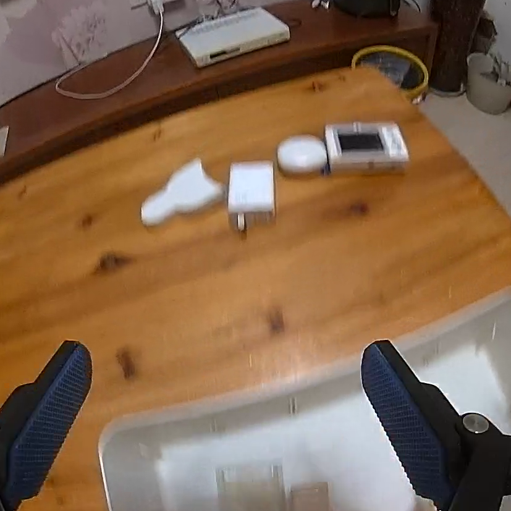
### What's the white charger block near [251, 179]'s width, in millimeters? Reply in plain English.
To grasp the white charger block near [251, 179], the gripper must open about 44 millimeters.

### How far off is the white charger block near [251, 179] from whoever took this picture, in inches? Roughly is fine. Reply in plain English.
From the viewpoint of this photo, the white charger block near [251, 179] is 15 inches away.

